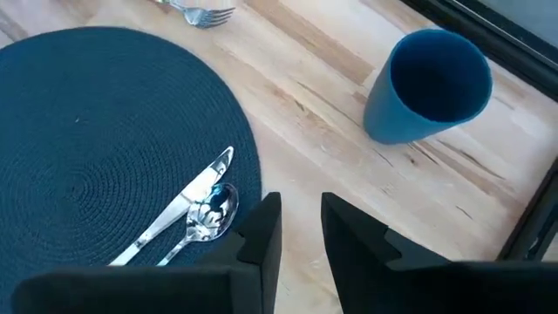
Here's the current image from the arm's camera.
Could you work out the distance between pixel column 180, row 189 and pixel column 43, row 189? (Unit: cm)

13.9 centimetres

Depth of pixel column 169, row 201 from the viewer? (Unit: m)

0.285 metres

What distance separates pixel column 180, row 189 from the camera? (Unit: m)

0.287 metres

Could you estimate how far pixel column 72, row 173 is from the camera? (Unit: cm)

28.9 centimetres

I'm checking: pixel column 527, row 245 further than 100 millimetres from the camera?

yes

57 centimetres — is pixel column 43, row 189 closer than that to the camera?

yes

